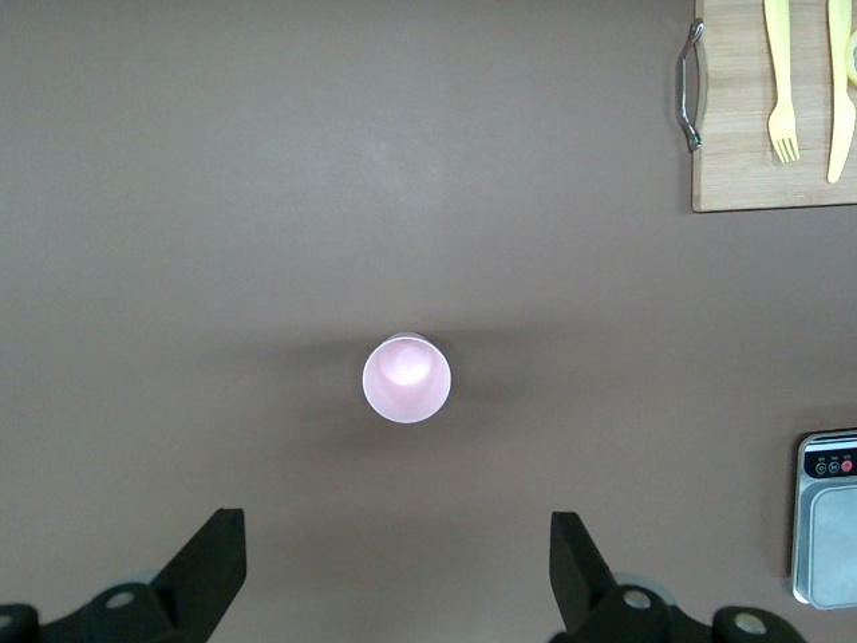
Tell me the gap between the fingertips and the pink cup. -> approx 36.3 centimeters
